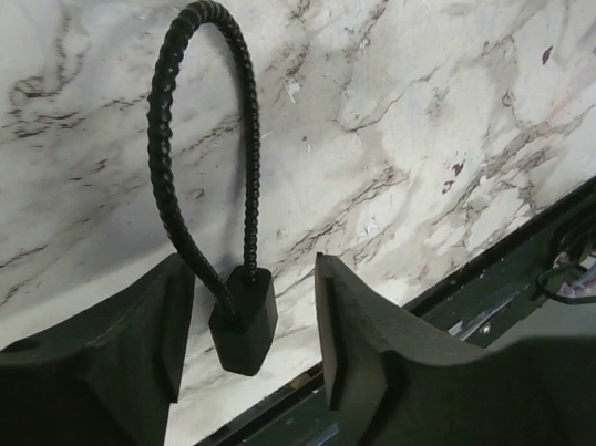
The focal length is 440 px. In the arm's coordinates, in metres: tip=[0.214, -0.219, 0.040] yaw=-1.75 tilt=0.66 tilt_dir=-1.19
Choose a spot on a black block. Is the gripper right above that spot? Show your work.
Black block: pixel (244, 341)
Where the gripper would land: (215, 225)
Error right in the picture ≈ -0.006 m (as if seen from straight overhead; perspective puts the point's pixel right of the landing spot)
Error up in the picture ≈ -0.033 m
Picture right, in the arm's axes = (cos(yaw), sin(yaw)) = (cos(-1.75), sin(-1.75)) = (-0.178, -0.984)
Picture up, in the arm's axes = (-sin(yaw), cos(yaw)) = (0.984, -0.178)
Move = error right × picture right + error up × picture up = -0.006 × (-0.178, -0.984) + (-0.033) × (0.984, -0.178) = (-0.031, 0.012) m
New position = tip + move = (0.214, -0.219) + (-0.031, 0.012) = (0.183, -0.207) m
Length of the move = √((-0.031)² + 0.012²) = 0.033 m
Lined up (within 0.02 m)? 0.033 ≥ 0.02, so no
